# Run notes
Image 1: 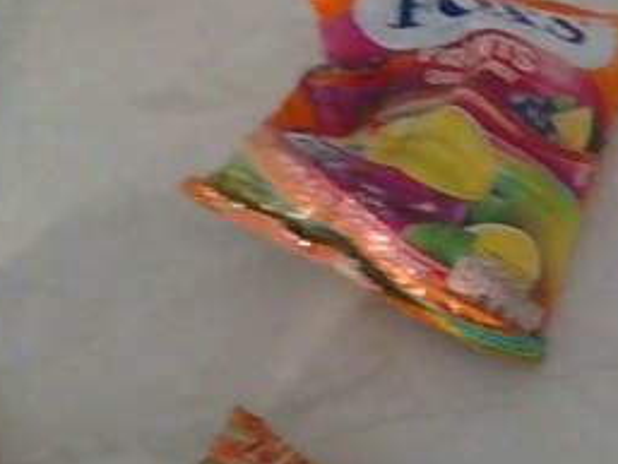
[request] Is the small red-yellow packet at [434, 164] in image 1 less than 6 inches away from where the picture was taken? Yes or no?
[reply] no
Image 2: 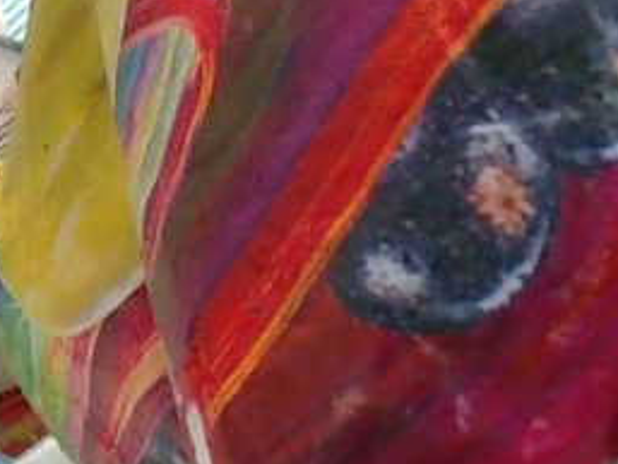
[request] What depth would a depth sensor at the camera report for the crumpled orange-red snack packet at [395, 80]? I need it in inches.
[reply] 2.5 inches
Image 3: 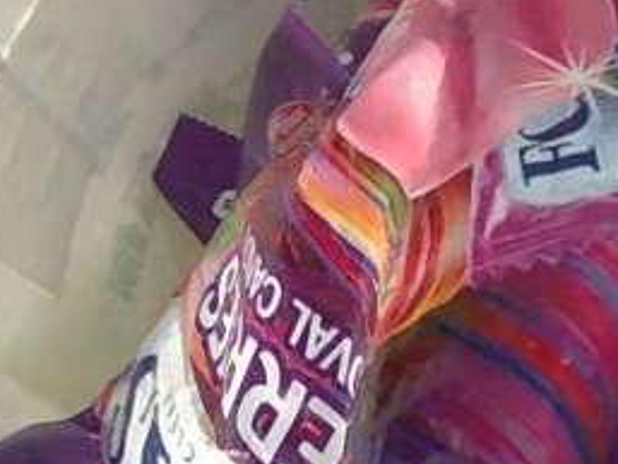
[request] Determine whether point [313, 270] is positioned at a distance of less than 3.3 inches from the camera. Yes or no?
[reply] no
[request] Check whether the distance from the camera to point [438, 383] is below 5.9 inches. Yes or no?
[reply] yes
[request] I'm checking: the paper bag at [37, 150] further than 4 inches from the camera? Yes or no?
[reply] yes
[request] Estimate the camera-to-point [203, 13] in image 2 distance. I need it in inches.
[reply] 2.9 inches
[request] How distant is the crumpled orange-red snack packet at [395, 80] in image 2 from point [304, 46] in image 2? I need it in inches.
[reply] 0.3 inches
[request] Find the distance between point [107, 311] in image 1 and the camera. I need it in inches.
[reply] 14.4 inches
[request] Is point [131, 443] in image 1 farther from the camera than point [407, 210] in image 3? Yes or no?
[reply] yes
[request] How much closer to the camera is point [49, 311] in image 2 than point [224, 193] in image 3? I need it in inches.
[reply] 5.9 inches
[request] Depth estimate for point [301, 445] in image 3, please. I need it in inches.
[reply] 4.3 inches
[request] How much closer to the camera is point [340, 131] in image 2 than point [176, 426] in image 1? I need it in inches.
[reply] 10.7 inches
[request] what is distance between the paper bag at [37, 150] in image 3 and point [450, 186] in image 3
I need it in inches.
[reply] 6.3 inches
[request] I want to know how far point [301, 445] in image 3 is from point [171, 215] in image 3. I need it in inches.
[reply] 6.4 inches
